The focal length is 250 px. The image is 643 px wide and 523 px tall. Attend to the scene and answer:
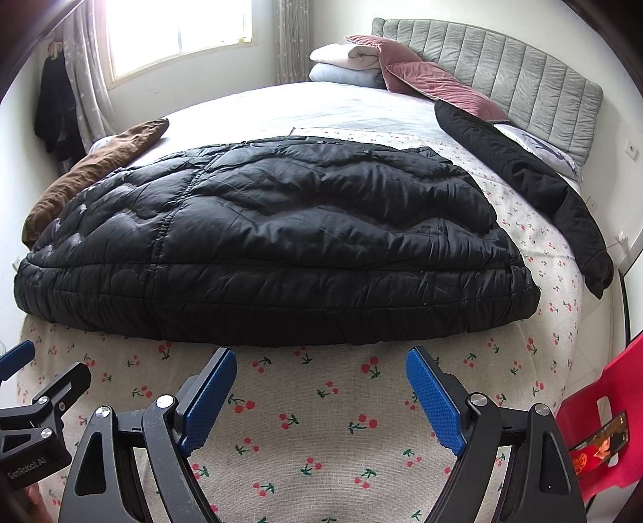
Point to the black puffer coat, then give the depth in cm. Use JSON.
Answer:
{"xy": [281, 225], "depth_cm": 11.9}

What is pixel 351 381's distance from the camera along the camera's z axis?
0.137 m

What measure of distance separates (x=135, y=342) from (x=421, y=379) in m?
0.186

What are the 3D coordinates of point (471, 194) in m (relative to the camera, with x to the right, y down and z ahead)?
(0.107, -0.062, 0.147)

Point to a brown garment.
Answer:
(101,169)

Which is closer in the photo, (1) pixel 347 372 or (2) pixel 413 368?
(2) pixel 413 368

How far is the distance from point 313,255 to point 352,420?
0.302ft

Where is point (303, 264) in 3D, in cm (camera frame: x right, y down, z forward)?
(-0.9, -0.8, 12.3)

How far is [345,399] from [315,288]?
0.066 metres

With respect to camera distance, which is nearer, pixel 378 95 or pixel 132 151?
pixel 132 151

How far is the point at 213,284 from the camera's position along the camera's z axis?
0.115 metres

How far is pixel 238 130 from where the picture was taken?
49.6 centimetres

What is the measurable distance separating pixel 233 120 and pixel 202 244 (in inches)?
26.22

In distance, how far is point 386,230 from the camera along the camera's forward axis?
134 mm

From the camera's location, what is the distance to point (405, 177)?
0.479 feet

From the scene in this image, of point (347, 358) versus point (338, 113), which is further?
point (338, 113)

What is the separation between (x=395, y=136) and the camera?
456mm

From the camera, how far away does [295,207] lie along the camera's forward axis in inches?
5.07

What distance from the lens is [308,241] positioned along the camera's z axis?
12.0 cm
